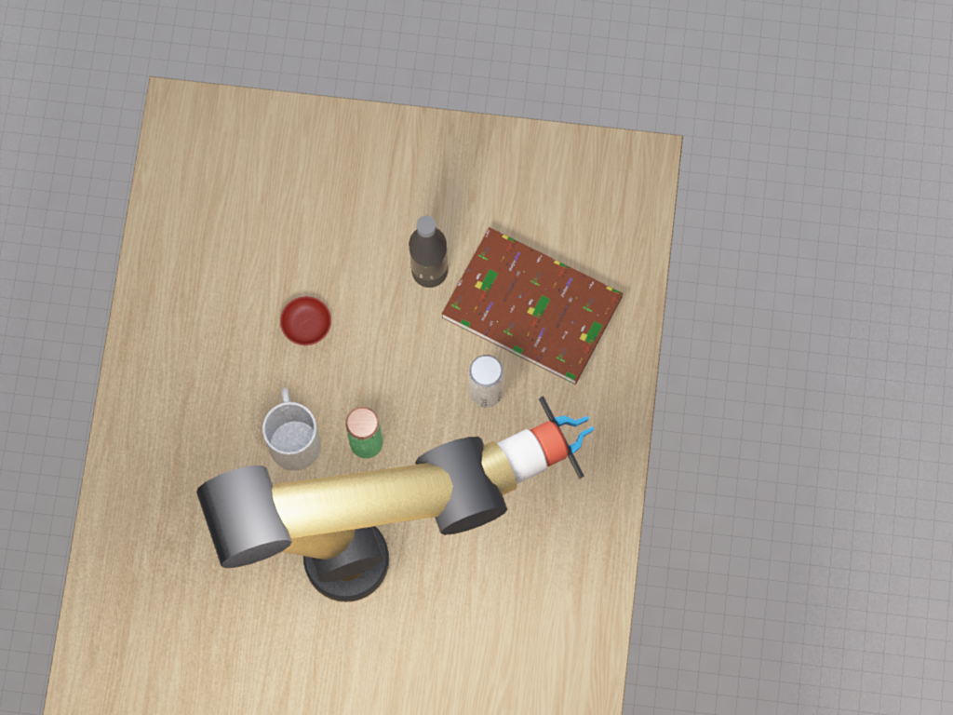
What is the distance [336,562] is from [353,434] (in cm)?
24.9

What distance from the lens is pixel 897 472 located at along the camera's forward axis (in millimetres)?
4710

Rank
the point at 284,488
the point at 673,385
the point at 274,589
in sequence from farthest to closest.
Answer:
the point at 673,385 → the point at 274,589 → the point at 284,488

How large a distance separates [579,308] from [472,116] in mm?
382

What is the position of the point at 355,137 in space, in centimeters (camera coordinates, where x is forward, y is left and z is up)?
(415.3, 20.0, 36.5)

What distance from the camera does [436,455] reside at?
357.2 cm

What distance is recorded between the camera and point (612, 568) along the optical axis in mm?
3954

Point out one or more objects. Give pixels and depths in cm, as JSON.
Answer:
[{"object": "bottle", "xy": [428, 253], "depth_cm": 393.2}, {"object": "bowl", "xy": [305, 320], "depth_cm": 406.4}]

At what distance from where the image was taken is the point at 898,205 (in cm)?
485.3

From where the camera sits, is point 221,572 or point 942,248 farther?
point 942,248

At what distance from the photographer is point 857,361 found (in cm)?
476.9

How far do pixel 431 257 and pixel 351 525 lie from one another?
59.8cm

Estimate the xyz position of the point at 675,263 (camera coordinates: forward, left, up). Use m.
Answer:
(4.824, -0.383, 0.180)

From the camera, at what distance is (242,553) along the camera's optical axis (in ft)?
11.169

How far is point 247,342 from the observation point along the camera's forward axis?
13.316 feet

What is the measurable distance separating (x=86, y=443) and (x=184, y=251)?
2.504 feet

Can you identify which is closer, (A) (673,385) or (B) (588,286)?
(B) (588,286)

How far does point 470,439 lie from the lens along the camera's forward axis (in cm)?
358.3
